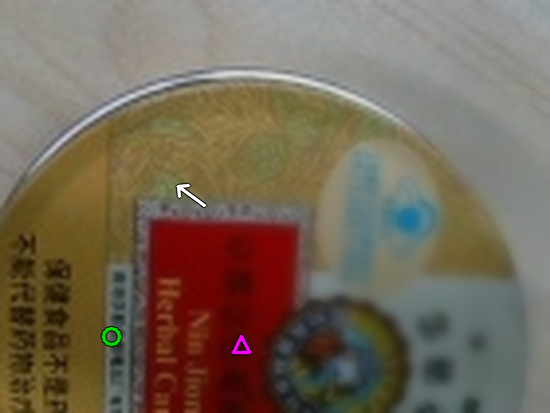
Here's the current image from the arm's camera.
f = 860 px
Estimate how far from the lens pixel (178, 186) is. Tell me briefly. Maybe 10 cm.
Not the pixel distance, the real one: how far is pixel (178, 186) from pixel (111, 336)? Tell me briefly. Around 2 cm.
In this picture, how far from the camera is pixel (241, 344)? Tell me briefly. About 11 cm from the camera.
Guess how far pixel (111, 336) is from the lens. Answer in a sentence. It's about 10 cm away.
